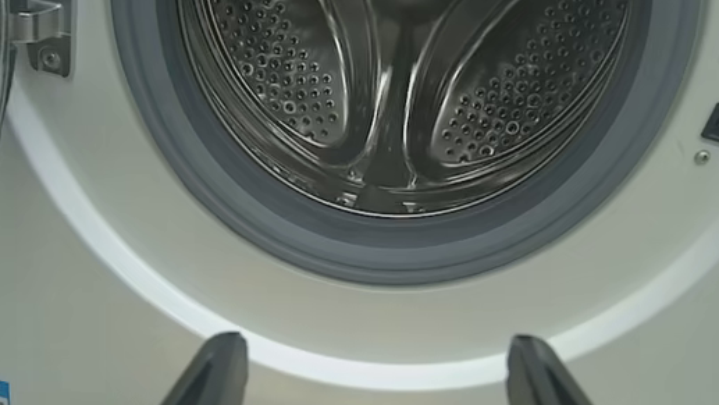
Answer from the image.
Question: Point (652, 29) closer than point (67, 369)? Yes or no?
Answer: yes

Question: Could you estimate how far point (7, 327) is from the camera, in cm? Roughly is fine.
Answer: 50 cm

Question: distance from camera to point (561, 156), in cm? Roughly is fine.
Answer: 43 cm

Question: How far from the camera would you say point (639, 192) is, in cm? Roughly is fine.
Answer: 42 cm

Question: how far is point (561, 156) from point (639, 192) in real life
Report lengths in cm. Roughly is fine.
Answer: 5 cm

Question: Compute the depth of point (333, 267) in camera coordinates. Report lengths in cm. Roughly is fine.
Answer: 47 cm

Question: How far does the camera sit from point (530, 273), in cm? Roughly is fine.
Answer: 45 cm

